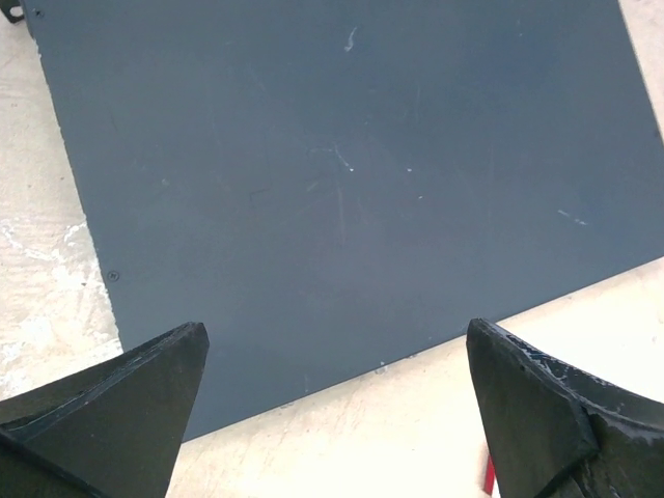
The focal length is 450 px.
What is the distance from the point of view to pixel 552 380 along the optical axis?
0.287 ft

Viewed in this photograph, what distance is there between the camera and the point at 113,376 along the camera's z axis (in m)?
0.097

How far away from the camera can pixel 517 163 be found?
0.325m

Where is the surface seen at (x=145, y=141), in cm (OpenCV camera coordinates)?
(-10.8, -6.3, 26.7)

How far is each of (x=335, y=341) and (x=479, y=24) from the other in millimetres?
260

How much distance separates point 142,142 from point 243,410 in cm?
16.6

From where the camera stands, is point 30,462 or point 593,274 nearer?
point 30,462

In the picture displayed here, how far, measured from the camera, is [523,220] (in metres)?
0.320

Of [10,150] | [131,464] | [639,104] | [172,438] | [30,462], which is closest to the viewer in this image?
[30,462]

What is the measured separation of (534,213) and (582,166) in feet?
0.205

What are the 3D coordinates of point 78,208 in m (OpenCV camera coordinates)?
(-0.162, -0.026, 0.294)

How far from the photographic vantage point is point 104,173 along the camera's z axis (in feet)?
0.851

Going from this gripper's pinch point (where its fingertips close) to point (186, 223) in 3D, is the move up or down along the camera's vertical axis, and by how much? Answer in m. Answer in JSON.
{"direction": "up", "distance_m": 0.041}

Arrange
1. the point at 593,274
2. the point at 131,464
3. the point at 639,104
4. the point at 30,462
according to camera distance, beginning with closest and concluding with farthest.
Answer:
the point at 30,462 < the point at 131,464 < the point at 593,274 < the point at 639,104

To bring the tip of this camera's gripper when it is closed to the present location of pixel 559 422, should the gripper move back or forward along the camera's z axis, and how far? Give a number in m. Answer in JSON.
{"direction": "back", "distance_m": 0.069}

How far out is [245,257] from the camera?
271mm

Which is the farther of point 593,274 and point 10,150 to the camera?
point 593,274

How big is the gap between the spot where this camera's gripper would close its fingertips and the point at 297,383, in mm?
134

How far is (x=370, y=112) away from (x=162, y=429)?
0.243m

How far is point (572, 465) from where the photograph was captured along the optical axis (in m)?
0.074

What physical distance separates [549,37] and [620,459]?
374 mm

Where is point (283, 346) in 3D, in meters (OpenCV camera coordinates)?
(-0.029, 0.058, 0.269)

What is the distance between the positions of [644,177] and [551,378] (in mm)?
350

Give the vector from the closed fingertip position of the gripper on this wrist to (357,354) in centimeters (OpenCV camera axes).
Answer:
(1.4, 4.0, 13.0)

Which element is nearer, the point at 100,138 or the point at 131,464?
the point at 131,464

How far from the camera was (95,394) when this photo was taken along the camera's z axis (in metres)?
0.088

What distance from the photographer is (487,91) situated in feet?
1.071
